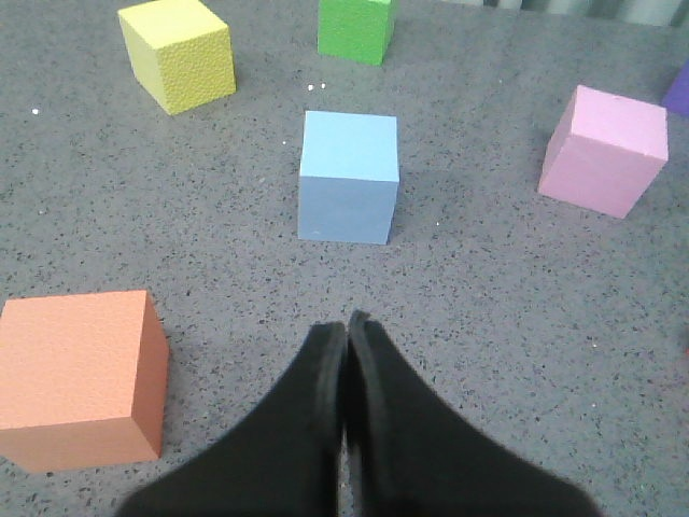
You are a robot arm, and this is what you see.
measured depth of the pink cube at pixel column 603, row 148 ... 34.8 cm
Distance (the yellow cube at pixel column 178, row 53, pixel column 83, row 32) ... 15.9 cm
the orange cube at pixel column 76, row 377 range from camera ... 21.8 cm
distance from camera to pixel column 489, row 304 ... 32.9 cm
deeper object, the green cube at pixel column 355, row 27 vs the yellow cube at pixel column 178, row 53 ... the green cube
lens-to-pixel column 570, row 313 distance ... 33.0 cm
